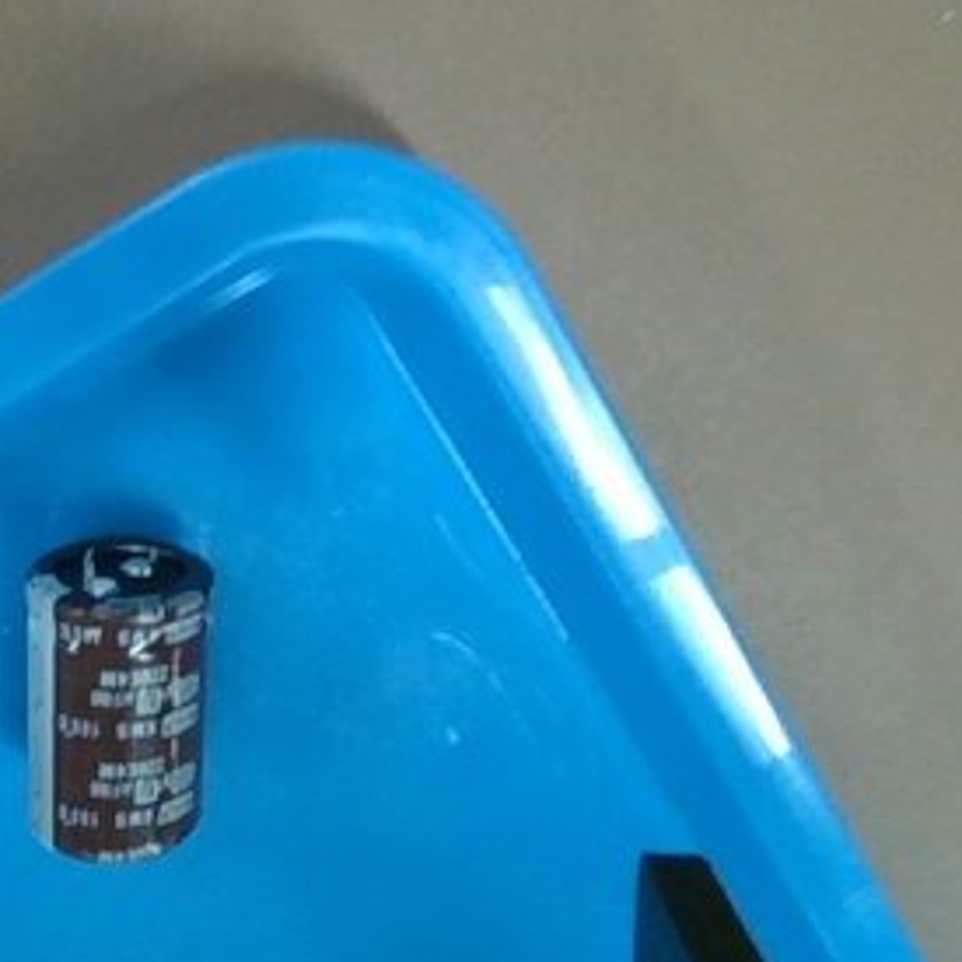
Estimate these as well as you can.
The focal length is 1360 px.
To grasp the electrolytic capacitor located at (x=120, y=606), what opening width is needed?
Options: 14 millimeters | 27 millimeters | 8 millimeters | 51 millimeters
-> 27 millimeters
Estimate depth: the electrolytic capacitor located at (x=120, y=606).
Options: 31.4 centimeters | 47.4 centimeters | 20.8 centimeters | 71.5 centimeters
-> 20.8 centimeters
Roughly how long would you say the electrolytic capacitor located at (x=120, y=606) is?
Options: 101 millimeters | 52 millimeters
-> 52 millimeters
